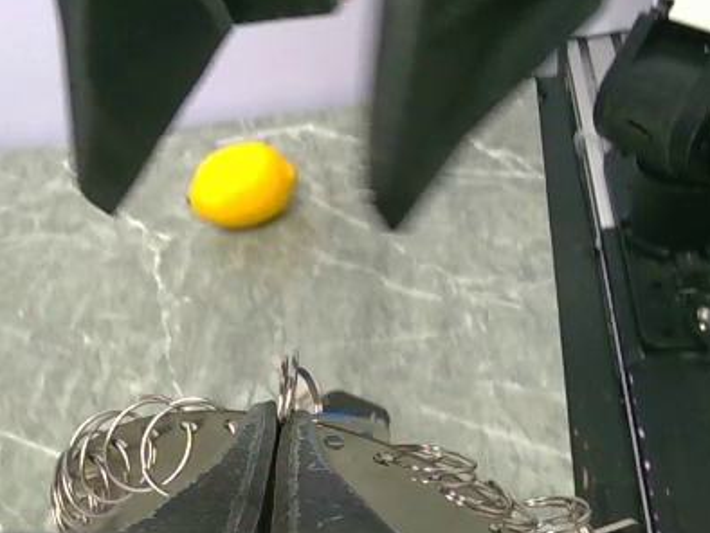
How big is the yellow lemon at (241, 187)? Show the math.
Physical span ≈ 8.3 cm
Opposite edges: (207, 222), (278, 151)
Span in the image = √((278 - 207)² + (222 - 151)²) = 100 px
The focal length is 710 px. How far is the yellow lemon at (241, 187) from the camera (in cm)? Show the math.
Depth = focal length · physical span / span in the image = 710 · 8.3 / 100 = 58.9 cm
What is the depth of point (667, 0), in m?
0.370
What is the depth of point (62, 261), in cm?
63.5
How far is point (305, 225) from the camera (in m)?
0.587
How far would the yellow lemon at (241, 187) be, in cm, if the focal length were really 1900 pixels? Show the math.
Depth = focal length · physical span / span in the image = 1900 · 8.3 / 100 = 157.7 cm
